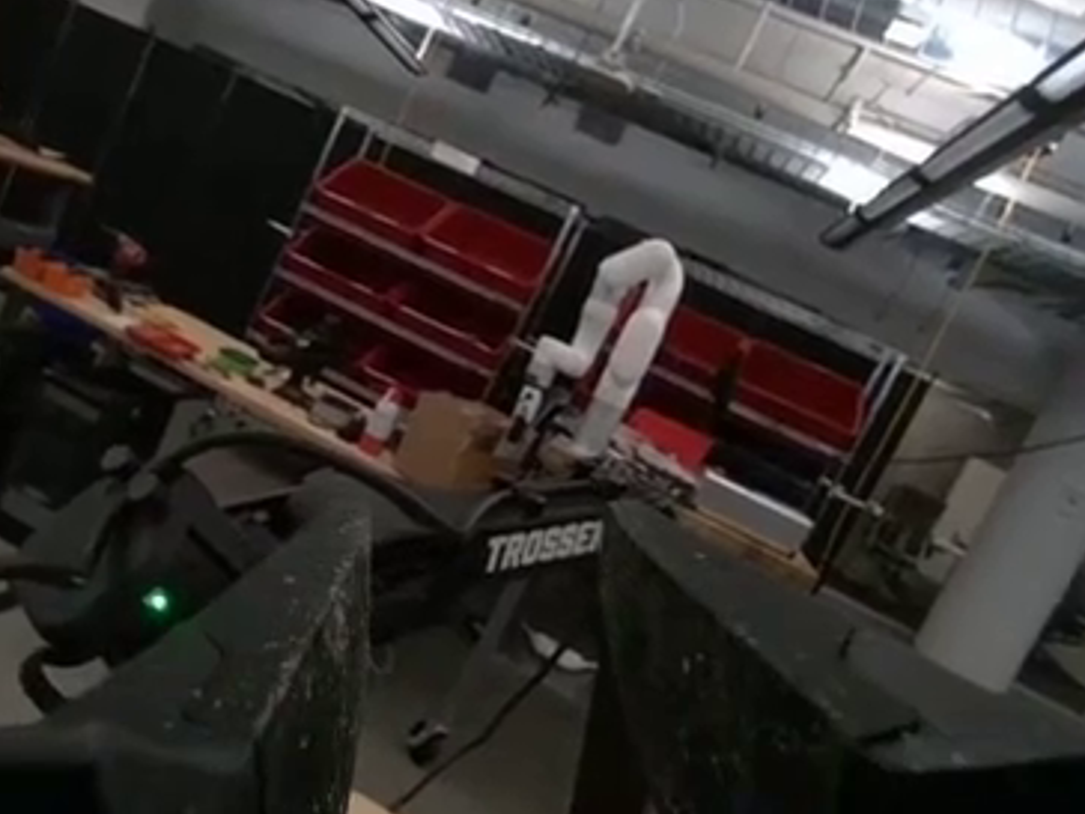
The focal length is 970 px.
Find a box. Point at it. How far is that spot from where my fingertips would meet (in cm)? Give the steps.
Where the fingertips would meet: at (498, 553), depth ≈ 11.0 cm
Box: at (445, 454), depth ≈ 276.9 cm
Ahead = object depth - fingertip depth = 276.9 - 11.0 = 265.9 cm
Right of the fingertips ≈ 9.6 cm
Down from the fingertips ≈ 18.1 cm
Distance = √(ahead² + right² + down²) = √(265.9² + 9.6² + 18.1²) = 266.7 cm
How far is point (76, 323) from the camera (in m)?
3.183
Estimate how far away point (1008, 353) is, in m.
4.689
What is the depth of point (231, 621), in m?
0.076
